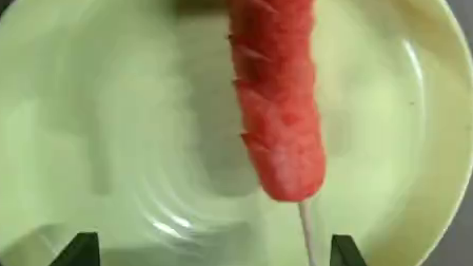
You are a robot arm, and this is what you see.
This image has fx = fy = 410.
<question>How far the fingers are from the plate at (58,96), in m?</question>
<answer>0.080 m.</answer>
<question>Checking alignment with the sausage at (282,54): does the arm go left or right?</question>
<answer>Right.</answer>
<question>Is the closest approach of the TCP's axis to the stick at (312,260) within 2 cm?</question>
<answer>No.</answer>
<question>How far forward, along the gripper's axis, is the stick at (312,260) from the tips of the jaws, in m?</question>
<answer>0.018 m.</answer>
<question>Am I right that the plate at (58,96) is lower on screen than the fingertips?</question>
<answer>No.</answer>
